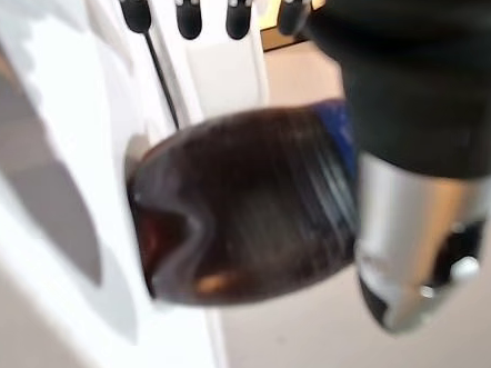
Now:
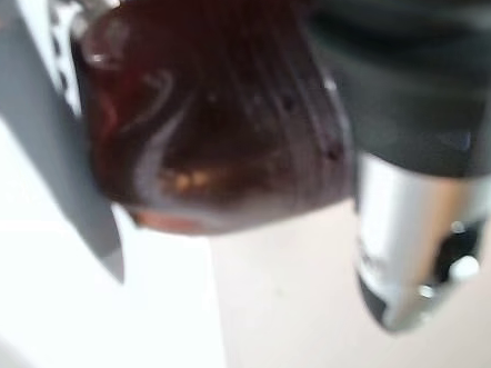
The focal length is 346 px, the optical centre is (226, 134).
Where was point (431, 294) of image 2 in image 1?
on the gripper
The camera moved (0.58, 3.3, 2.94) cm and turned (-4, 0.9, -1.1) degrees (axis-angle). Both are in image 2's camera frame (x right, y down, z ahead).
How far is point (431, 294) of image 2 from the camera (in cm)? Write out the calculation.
In image 1: it moves with the camera, so can't triangulate
Estimated depth ≈ 7.6 cm
